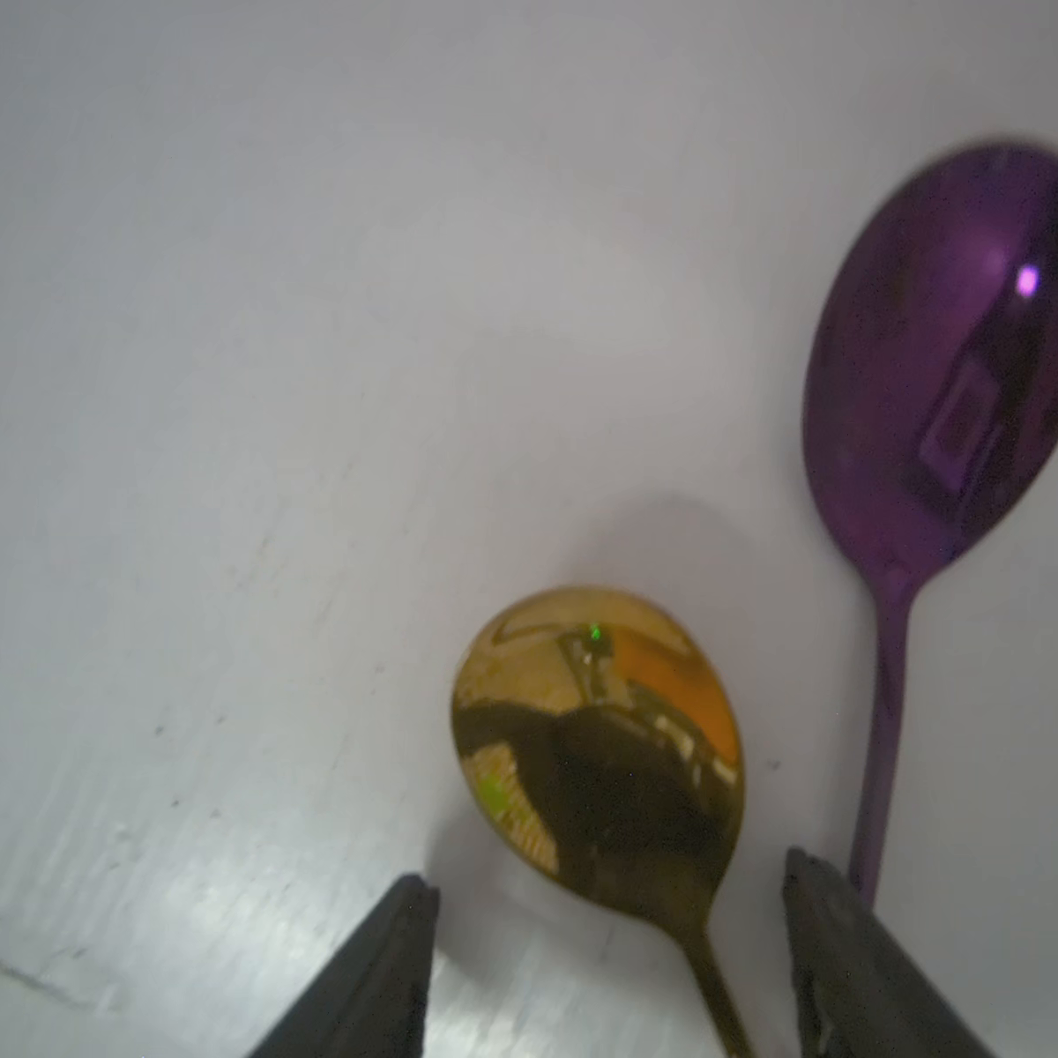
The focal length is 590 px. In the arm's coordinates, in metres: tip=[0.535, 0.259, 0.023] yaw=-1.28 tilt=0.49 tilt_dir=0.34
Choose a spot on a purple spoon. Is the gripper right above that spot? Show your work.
Purple spoon: pixel (957, 339)
Going straight down, the gripper lands at: (588, 868)
Gap right in the image ≈ 0.052 m
Gap up in the image ≈ 0.078 m
Image right, in the arm's axes = (cos(yaw), sin(yaw)) = (cos(-1.28), sin(-1.28)) = (0.287, -0.958)
Image up, in the arm's axes = (-sin(yaw), cos(yaw)) = (0.958, 0.287)
Move = gap right × image right + gap up × image up = 0.052 × (0.287, -0.958) + 0.078 × (0.958, 0.287) = (0.090, -0.027) m
Goal = tip + move = (0.535, 0.259) + (0.090, -0.027) = (0.625, 0.232) m
Length of the move = √(0.090² + (-0.027)²) = 0.094 m
Lined up (within 0.02 m)? 0.094 ≥ 0.02, so no
